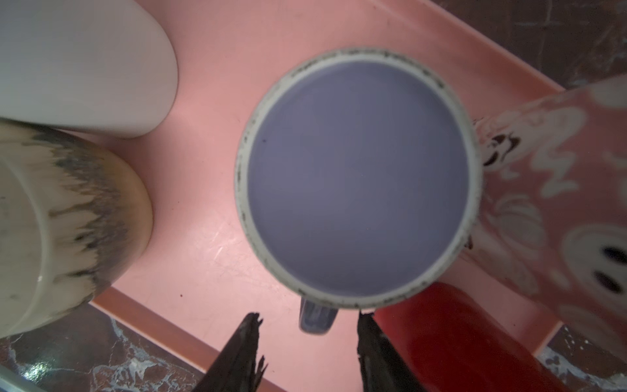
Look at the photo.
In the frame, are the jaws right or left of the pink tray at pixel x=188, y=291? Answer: Right.
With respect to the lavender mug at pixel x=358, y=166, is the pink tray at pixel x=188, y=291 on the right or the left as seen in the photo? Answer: Left.
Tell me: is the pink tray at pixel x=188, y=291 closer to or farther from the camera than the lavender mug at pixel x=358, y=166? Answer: Farther.
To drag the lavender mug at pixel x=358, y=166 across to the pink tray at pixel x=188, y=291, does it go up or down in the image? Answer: Down.
